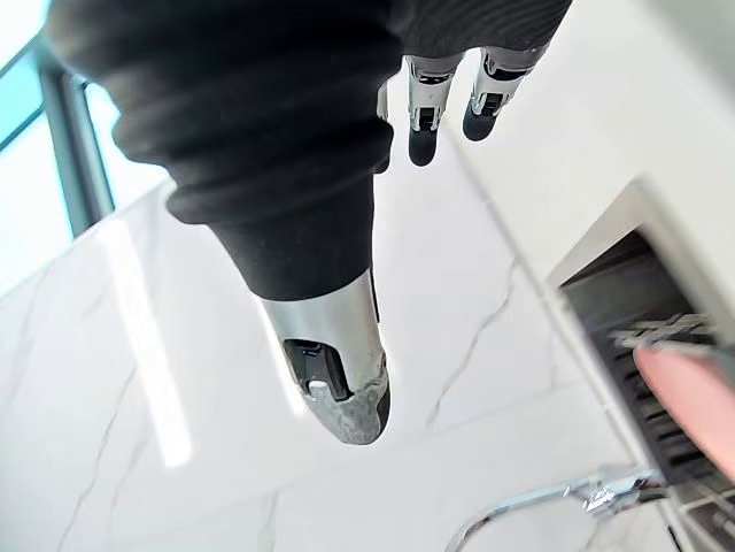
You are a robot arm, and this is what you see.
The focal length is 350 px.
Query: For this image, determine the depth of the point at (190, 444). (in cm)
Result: 81.3
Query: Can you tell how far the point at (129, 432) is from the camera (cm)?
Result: 87.7
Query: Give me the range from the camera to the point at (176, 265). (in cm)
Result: 92.3
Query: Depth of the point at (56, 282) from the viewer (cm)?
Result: 106.9
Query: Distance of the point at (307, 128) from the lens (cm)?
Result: 5.0
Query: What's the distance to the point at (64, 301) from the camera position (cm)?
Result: 104.0
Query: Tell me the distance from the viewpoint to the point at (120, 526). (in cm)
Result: 84.0
